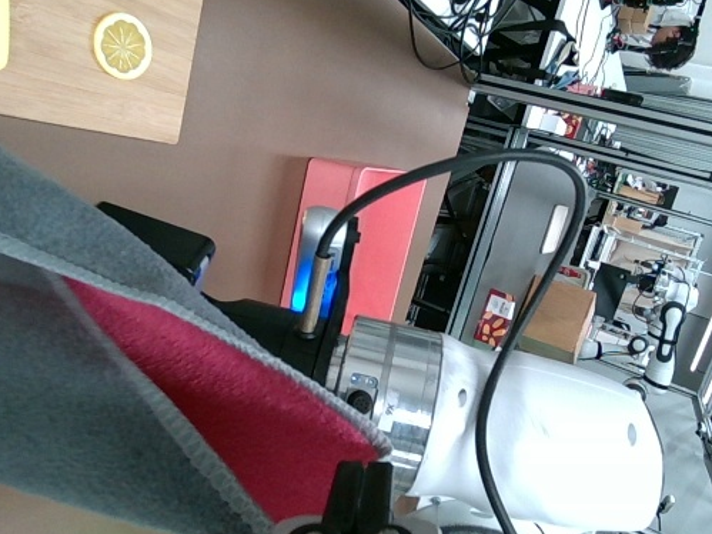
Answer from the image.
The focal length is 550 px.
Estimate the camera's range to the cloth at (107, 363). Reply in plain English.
In camera coordinates, the cloth at (107, 363) has a depth of 19.6 centimeters.
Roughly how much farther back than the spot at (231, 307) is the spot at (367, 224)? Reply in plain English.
From the viewpoint, the spot at (367, 224) is farther than the spot at (231, 307) by approximately 73.6 centimeters.
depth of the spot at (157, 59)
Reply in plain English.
The spot at (157, 59) appears at a camera distance of 59.1 centimeters.
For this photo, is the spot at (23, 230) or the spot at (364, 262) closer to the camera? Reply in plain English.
Looking at the spot at (23, 230) and the spot at (364, 262), what sits nearer the lens is the spot at (23, 230).
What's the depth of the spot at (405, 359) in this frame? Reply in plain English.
The distance between the camera and the spot at (405, 359) comes out to 29.5 centimeters.
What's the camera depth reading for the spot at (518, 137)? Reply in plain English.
Measured from the camera, the spot at (518, 137) is 195.1 centimeters away.
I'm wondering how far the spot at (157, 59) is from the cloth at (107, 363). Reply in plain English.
Measured in 3D, the distance from the cloth at (107, 363) to the spot at (157, 59) is 48.1 centimeters.
